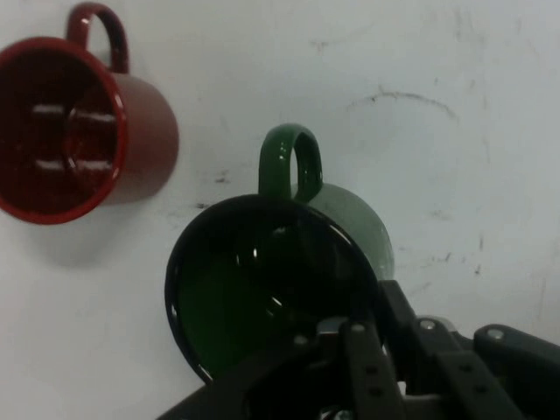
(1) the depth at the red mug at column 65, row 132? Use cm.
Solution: 36.4
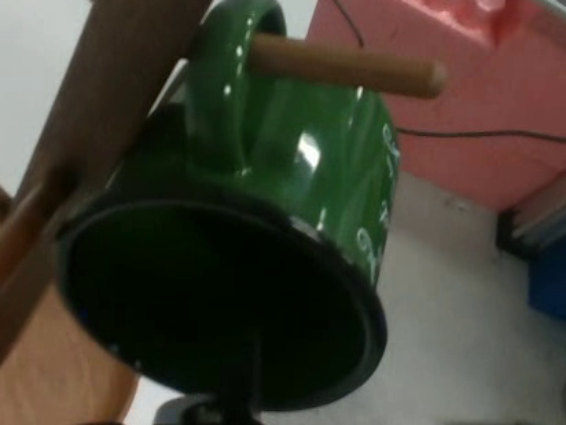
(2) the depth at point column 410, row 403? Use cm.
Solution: 118.1
